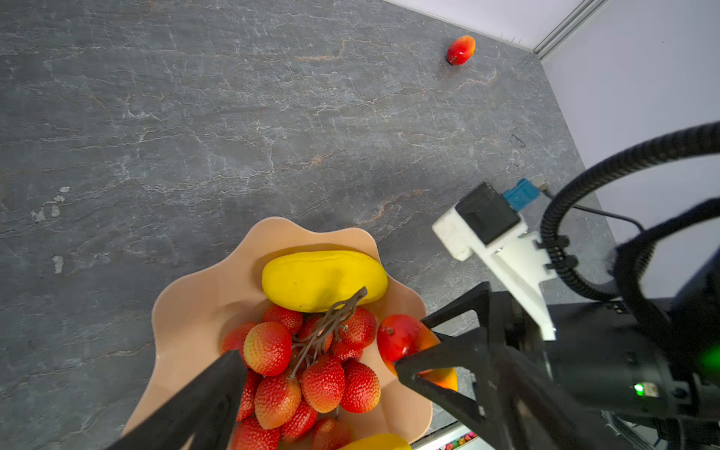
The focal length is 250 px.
Choose left or right: where is the gripper relative to the peach scalloped plastic bowl @ (208,302) in the picture?
A. left
B. right
B
Is the yellow fruit @ (308,280) within 20 cm of the gripper fingertips along a straight line?
A. Yes
B. No
A
